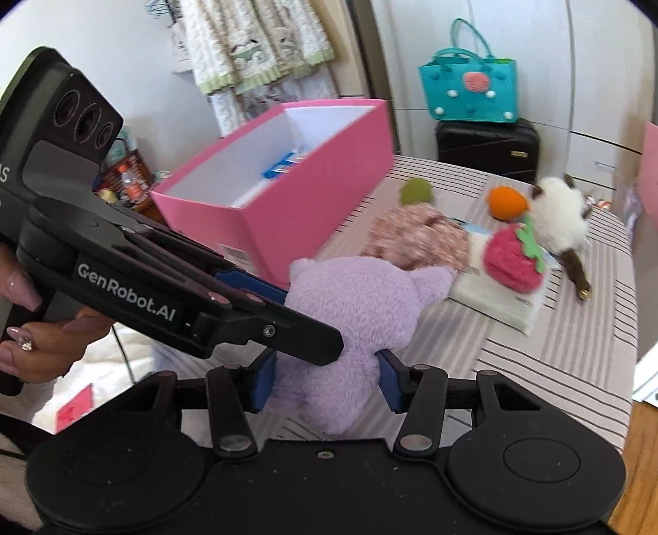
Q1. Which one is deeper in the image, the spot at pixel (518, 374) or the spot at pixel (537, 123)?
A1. The spot at pixel (537, 123)

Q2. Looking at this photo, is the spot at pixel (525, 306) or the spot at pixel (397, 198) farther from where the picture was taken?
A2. The spot at pixel (397, 198)

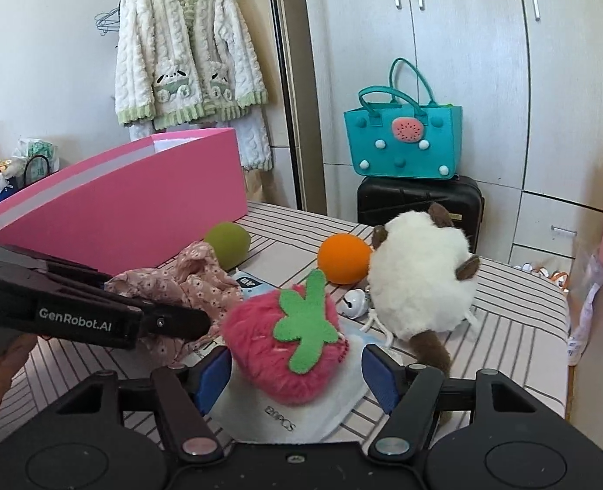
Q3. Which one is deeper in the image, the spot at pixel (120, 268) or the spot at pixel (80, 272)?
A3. The spot at pixel (120, 268)

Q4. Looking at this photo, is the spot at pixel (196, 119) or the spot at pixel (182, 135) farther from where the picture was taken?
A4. The spot at pixel (196, 119)

